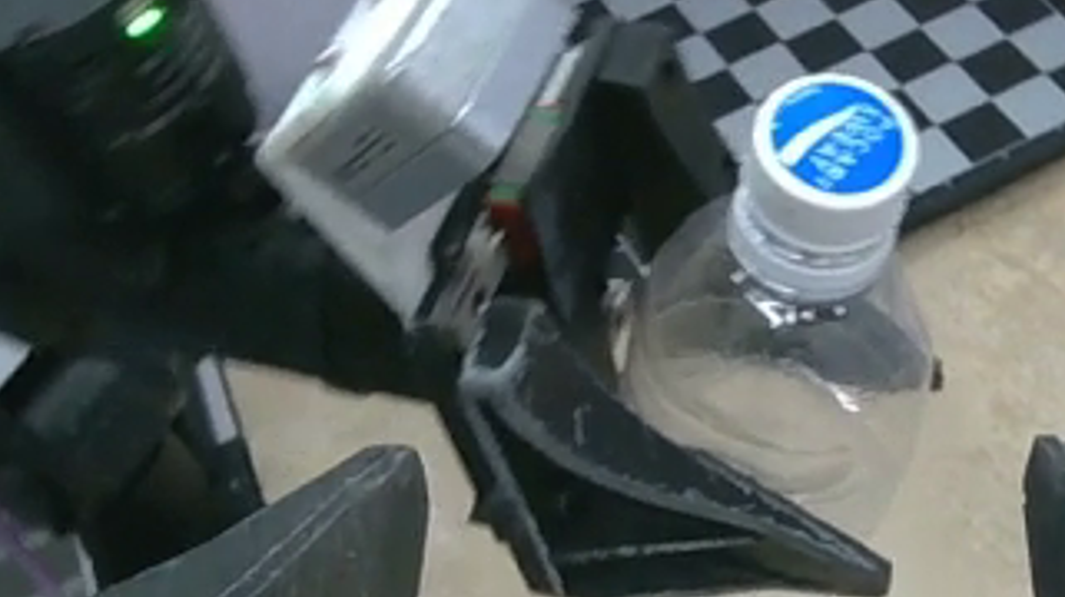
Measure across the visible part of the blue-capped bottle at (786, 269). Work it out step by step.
Real size ≈ 5.9 cm
Endpoints: (692, 219), (932, 347)
Size in pixels = √((932 - 692)² + (347 - 219)²) = 272 px
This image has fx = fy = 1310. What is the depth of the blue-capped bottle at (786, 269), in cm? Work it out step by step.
Depth = focal length × real size / size in pixels = 1310 × 5.9 / 272 = 28.4 cm
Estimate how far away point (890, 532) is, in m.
0.589
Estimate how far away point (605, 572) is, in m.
0.306
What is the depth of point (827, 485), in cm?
28.6
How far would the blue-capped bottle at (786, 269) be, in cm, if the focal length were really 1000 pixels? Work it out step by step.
Depth = focal length × real size / size in pixels = 1000 × 5.9 / 272 = 21.7 cm
